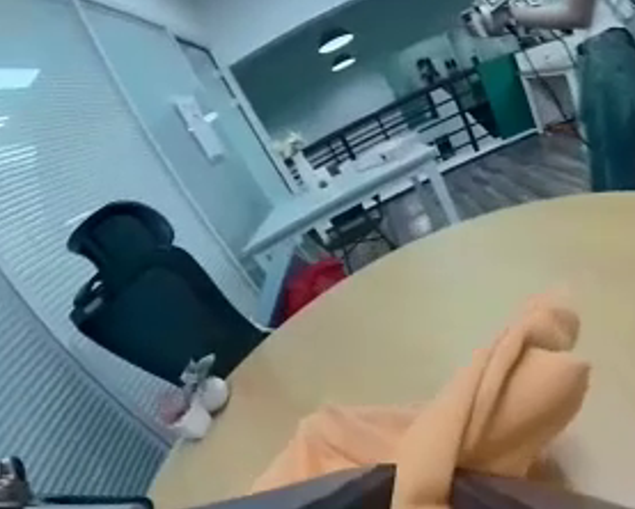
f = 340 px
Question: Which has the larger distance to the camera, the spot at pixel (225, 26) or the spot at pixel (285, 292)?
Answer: the spot at pixel (225, 26)

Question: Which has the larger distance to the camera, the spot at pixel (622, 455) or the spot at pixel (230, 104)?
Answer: the spot at pixel (230, 104)

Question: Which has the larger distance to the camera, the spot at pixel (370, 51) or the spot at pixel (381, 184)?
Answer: the spot at pixel (370, 51)

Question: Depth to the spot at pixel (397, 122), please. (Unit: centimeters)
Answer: 386 centimeters

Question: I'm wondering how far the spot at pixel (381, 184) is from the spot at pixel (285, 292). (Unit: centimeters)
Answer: 75 centimeters

